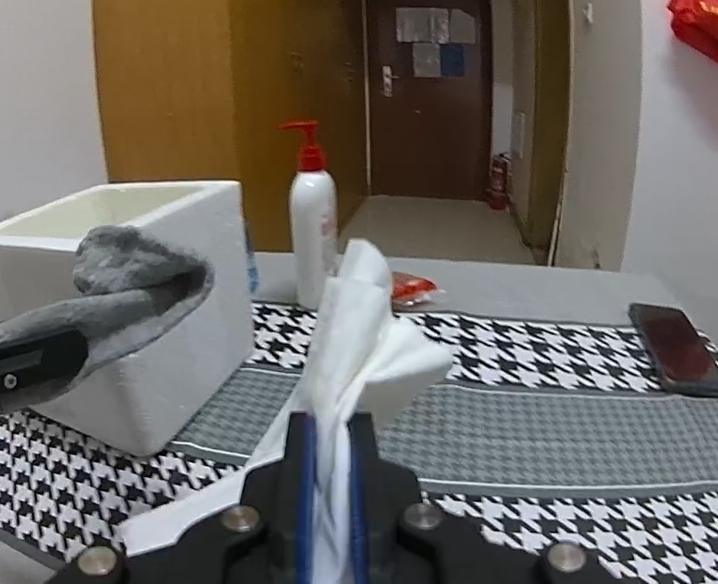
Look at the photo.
Query: For this image, is the camera closer to the white cloth at (359, 336) or not, when compared with the small red packet at (413, 288)?
a. Yes b. No
Result: a
Query: Next, the distance between the red-capped pump bottle at (313, 229) and the white cloth at (359, 336).
a. 0.355 m b. 1.696 m c. 0.776 m d. 3.705 m
Result: a
Query: For this image, determine the depth of the dark phone at (677, 349).
a. 0.653 m b. 1.085 m c. 0.393 m
Result: c
Query: Tell me how far into the scene the red-capped pump bottle at (313, 229) sits, measured from the camera.
a. 1.018 m b. 0.472 m c. 2.198 m d. 4.744 m
Result: b
